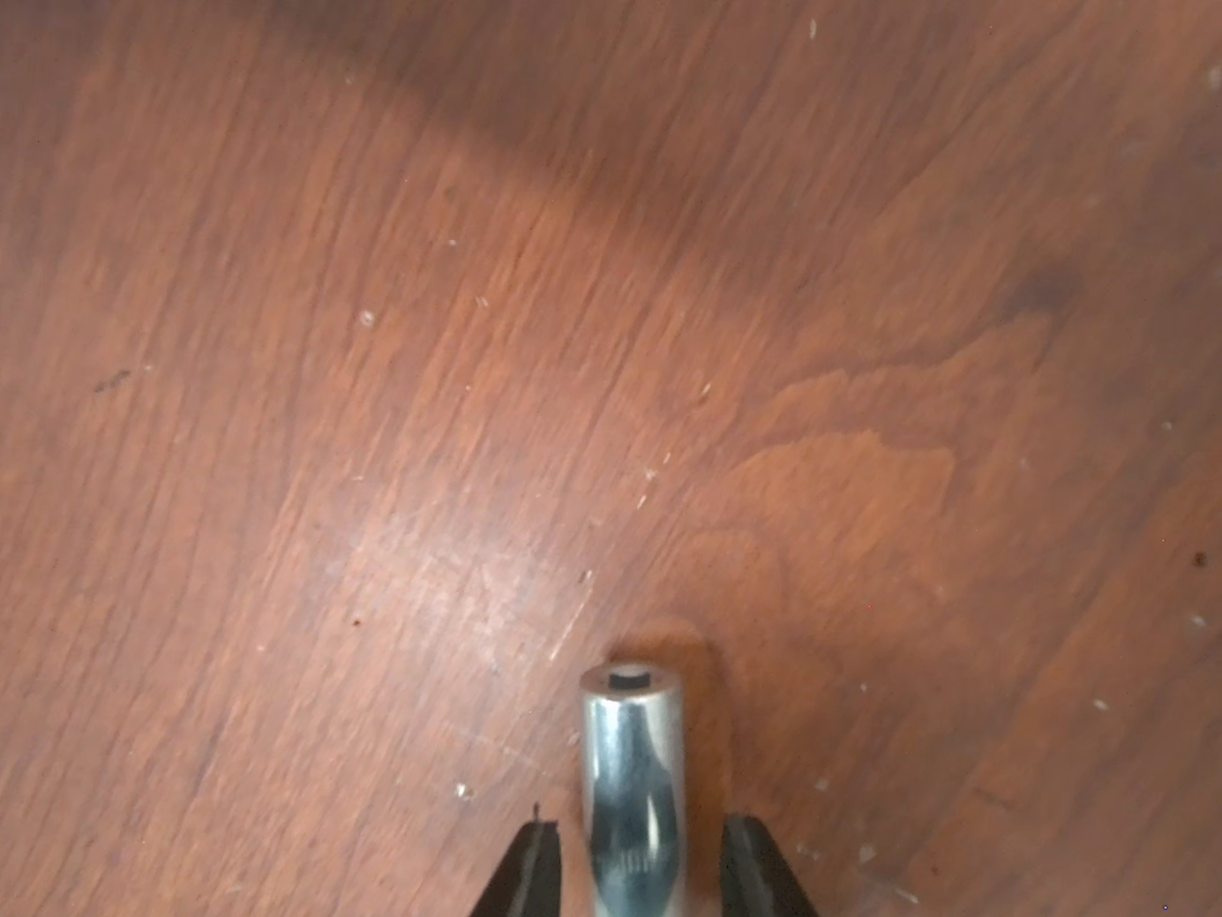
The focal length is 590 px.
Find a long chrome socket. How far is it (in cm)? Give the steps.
Location: (630, 696)
Endpoints: (586, 836), (684, 833)
Size in pixels = sqrt((684 - 586)^2 + (836 - 833)^2) = 98 px
Actual size ≈ 1.6 cm
Distance from the camera = focal length * actual size / size in pixels = 590 * 1.6 / 98 = 9.6 cm
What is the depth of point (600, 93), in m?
0.10
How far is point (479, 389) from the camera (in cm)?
10.3
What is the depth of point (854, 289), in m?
0.10
